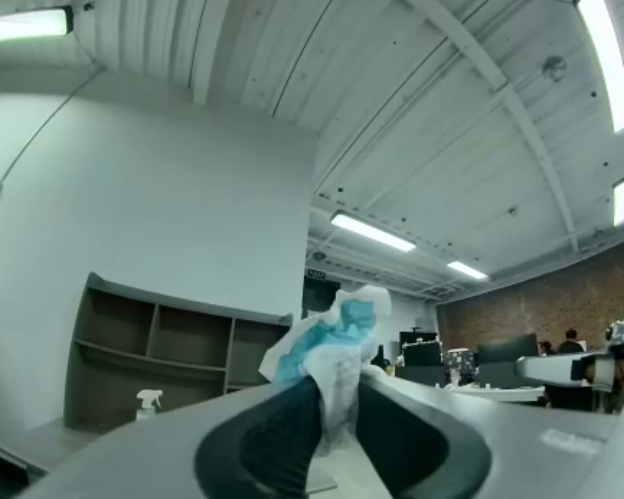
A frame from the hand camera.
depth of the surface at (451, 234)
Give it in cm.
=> 292.3 centimetres
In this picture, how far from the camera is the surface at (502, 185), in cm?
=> 197.7 centimetres
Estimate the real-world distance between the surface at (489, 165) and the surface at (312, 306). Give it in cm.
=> 348.1 centimetres
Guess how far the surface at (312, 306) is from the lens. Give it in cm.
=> 400.4 centimetres
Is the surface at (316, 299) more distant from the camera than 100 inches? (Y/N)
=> Y
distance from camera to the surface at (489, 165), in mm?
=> 1800 millimetres
